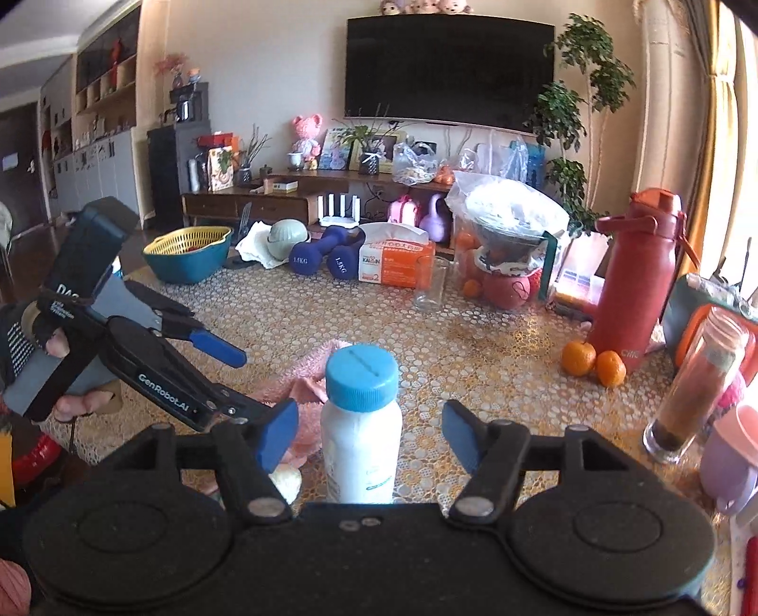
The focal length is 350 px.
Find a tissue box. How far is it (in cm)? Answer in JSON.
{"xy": [388, 261], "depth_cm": 61.2}
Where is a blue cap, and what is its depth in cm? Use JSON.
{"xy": [361, 373], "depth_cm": 15.3}
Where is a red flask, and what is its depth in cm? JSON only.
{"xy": [645, 236], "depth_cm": 34.1}
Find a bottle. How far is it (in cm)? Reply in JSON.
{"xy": [361, 415], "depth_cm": 15.6}
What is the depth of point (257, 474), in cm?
6.6
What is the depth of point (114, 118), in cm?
245.2
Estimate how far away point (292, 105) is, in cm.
202.0
